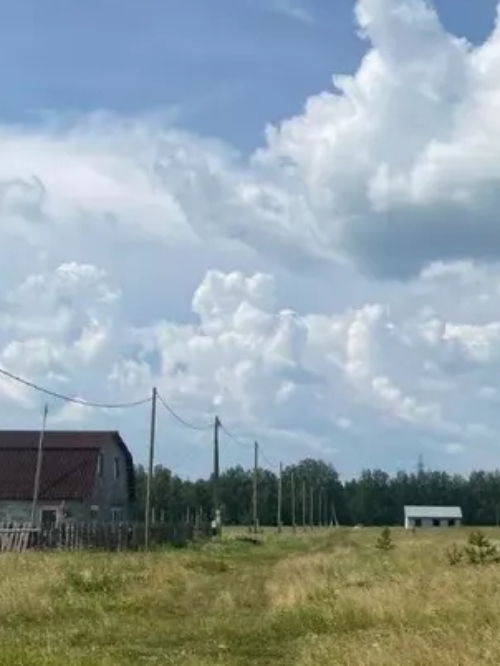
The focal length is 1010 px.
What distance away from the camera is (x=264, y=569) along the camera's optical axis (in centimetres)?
3283

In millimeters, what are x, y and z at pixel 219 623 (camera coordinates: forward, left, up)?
(16897, 532, -4967)

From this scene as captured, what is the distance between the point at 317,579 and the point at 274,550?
2446 cm

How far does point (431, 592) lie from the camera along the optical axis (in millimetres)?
18023

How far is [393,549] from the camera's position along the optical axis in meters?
40.8

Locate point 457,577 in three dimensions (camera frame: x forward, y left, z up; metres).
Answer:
(21.64, -4.57, -5.39)

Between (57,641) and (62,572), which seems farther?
(62,572)

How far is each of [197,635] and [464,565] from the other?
48.8ft

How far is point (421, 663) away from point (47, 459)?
136ft

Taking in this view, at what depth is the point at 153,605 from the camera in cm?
1924

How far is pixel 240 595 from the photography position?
22119 millimetres

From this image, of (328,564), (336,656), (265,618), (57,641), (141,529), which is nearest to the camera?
(336,656)

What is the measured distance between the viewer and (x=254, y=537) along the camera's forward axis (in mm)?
60830

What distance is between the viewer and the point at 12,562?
26853 mm

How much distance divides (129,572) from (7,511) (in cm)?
2502

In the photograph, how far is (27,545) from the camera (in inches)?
1497

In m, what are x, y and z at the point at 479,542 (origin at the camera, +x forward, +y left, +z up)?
(30.88, -7.18, -6.58)

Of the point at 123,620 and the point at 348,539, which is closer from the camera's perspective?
the point at 123,620

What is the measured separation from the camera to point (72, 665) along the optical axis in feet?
38.5

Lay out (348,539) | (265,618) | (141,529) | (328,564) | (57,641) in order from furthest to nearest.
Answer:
(348,539) > (141,529) > (328,564) > (265,618) > (57,641)

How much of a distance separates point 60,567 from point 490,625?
46.7ft

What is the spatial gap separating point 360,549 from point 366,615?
28.5 metres

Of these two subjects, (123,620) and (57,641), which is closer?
(57,641)
